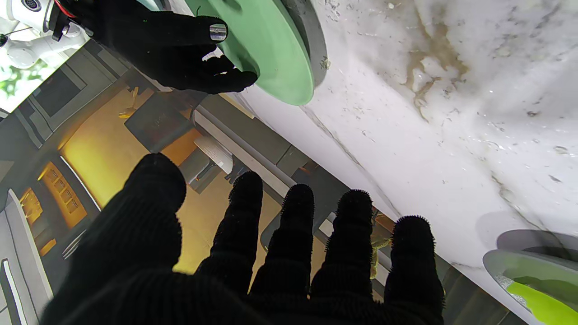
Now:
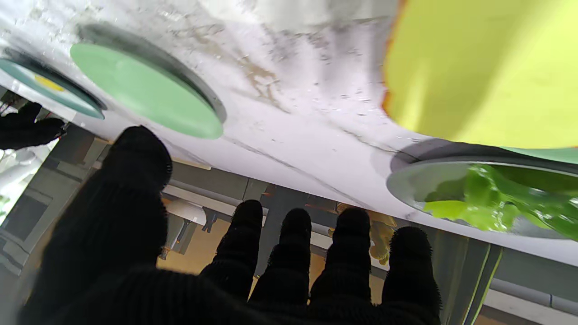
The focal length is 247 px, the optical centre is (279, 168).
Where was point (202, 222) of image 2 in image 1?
[227, 170]
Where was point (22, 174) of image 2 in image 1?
[64, 45]
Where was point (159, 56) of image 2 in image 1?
out of view
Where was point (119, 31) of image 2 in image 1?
out of view
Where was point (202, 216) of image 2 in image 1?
[229, 164]
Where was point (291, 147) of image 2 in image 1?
[380, 150]
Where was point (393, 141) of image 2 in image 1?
[556, 222]
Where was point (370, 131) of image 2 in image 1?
[538, 198]
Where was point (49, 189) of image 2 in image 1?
[85, 74]
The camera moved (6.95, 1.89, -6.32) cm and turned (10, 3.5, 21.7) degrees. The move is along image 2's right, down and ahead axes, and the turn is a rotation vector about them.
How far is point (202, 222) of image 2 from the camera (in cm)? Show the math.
Match in image 1: (227, 170)
Lens distortion: small
With the camera's turn undone = (227, 170) rotated by (-10, -3.5, -21.7) degrees = (223, 236)
Parallax in x = 223 - 202 = 21 px
Pixels from centre = 223 - 279 = -56 px
Depth = (focal length * move right - pixels from centre * move ahead) / parallax = (247 * 6.95 - (-56) * (-6.32)) / 21 = (1716.65 - 353.92) / 21 = 1362.73 / 21 = 64.9 cm
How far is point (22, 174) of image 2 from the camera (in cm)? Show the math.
Match in image 1: (64, 45)
Lens distortion: small
With the camera's turn undone = (64, 45) rotated by (-10, -3.5, -21.7) degrees = (22, 178)
Parallax in y = 178 - 174 = 4 px, too small to triangulate
Depth ≈ 135.5 cm
